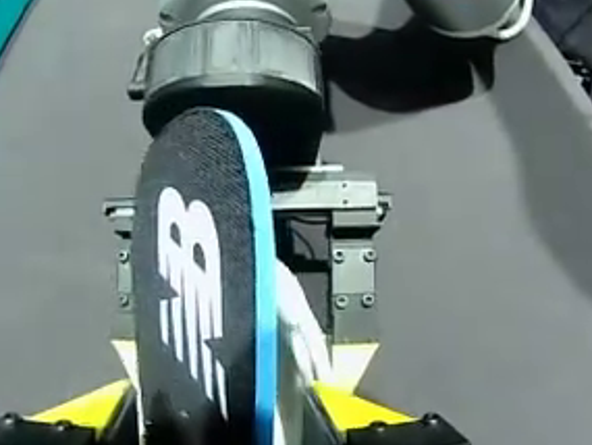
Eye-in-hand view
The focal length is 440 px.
### Quick one: the spot at column 460, row 427 or the spot at column 406, row 9, which is farther out from the camera?
spot at column 406, row 9

### how far away is the spot at column 57, row 125 from the camera in this shot
Give it in meters. Number only.
0.315

### How far is the spot at column 302, row 69 to the spot at column 460, row 427 (meters)? Number only.
0.204

### Find the real distance, not the image one, between the spot at column 90, row 57 and the spot at column 57, row 125. Give it in meters. Number only.
0.090

### Which one is more distant from the lens: the spot at column 499, row 367 or the spot at column 90, row 57?
spot at column 90, row 57

### The spot at column 67, row 121 is how far from the camera (meters)? Number only.
0.317

### How far away does the spot at column 302, row 69 sit from the point where this was shot (meters)? Number only.
0.144

